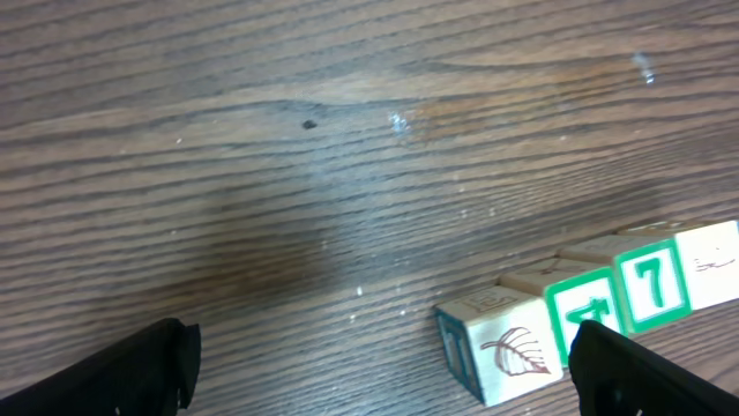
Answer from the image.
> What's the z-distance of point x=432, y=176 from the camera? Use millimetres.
Somewhere near 156 millimeters.
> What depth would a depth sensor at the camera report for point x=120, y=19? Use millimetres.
134 millimeters from the camera.
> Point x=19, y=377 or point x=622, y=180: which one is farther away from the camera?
That's point x=622, y=180.
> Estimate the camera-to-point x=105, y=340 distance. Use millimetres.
Roughly 129 millimeters.
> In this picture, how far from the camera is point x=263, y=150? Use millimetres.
I'd say 142 millimeters.
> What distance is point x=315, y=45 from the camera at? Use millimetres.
Its depth is about 148 millimeters.
